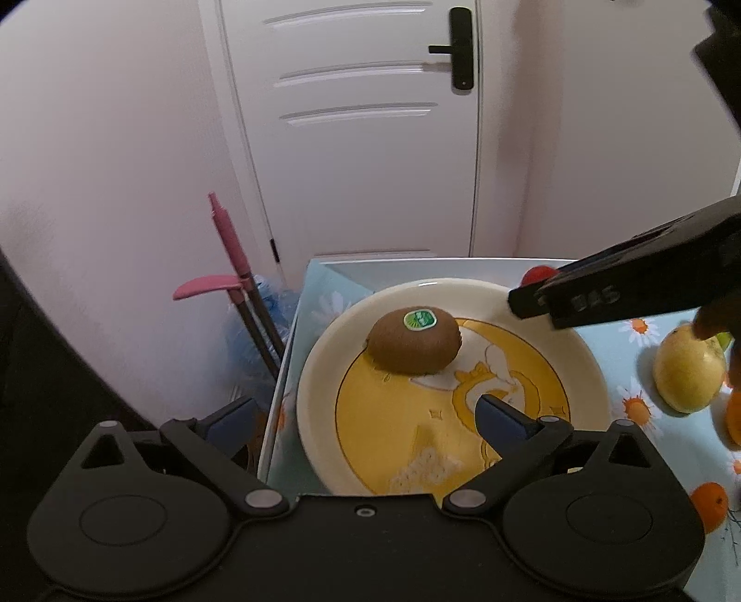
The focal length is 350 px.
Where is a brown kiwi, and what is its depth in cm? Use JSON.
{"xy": [412, 350], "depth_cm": 22.2}
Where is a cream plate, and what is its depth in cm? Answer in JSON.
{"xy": [376, 433], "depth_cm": 21.2}
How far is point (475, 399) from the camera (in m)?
0.223
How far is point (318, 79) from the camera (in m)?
0.853
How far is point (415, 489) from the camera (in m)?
0.183
